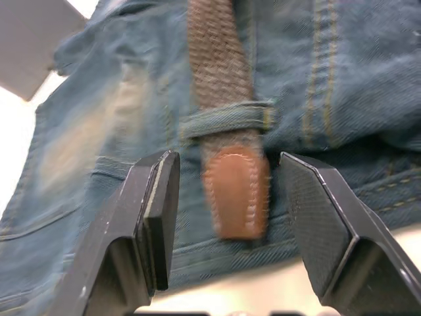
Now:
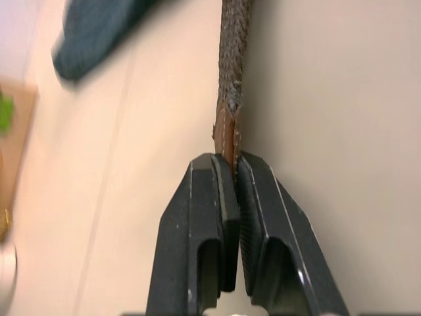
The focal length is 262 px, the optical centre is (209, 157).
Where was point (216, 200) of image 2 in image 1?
on the gripper
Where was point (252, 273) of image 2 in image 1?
on the gripper
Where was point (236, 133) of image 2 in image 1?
moved
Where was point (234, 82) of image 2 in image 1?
moved
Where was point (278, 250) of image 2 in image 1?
on the gripper
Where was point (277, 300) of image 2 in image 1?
on the gripper
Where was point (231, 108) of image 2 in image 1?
moved
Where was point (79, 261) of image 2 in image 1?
out of view
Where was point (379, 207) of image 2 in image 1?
out of view
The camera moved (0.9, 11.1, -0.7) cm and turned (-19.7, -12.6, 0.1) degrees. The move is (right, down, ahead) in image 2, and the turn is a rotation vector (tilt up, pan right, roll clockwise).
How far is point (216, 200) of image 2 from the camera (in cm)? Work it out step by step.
In image 1: it moves with the camera, so can't triangulate
Depth ~ 6.4 cm
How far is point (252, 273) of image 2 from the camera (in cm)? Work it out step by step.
In image 1: it moves with the camera, so can't triangulate
Depth ~ 6.5 cm
